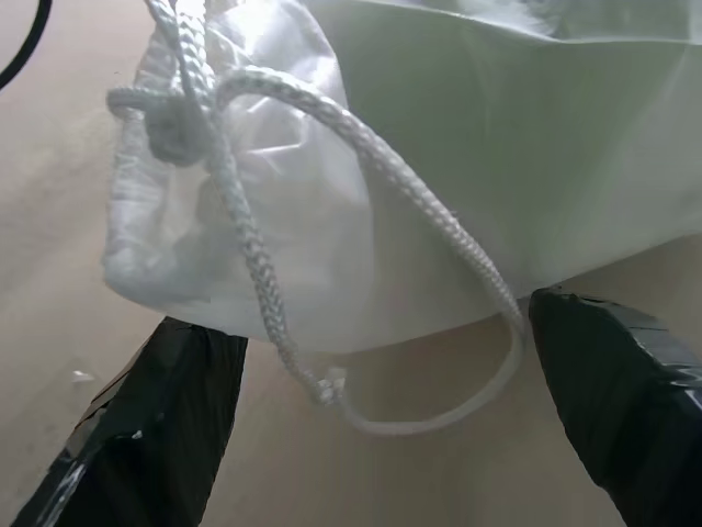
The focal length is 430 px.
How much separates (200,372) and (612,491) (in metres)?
0.069

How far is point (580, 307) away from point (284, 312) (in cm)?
5.3

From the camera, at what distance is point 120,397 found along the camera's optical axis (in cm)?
6.0

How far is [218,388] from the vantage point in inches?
2.90

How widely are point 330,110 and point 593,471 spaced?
74mm

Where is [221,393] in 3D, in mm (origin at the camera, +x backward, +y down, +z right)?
(-74, 22, -21)

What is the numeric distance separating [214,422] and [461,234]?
0.054 meters

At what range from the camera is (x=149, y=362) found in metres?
0.065

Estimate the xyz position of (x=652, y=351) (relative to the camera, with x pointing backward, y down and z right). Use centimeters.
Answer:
(-6.4, 1.3, 4.6)

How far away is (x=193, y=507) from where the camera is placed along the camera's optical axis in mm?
67

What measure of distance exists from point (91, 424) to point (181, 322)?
1.9 centimetres

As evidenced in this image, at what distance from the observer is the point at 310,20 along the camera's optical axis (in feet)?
0.302

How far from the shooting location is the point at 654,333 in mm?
68

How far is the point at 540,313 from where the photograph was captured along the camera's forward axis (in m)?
0.088

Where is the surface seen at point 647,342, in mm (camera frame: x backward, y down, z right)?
(-66, 12, 47)

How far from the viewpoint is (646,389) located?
2.47 inches

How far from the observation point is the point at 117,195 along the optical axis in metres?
0.067
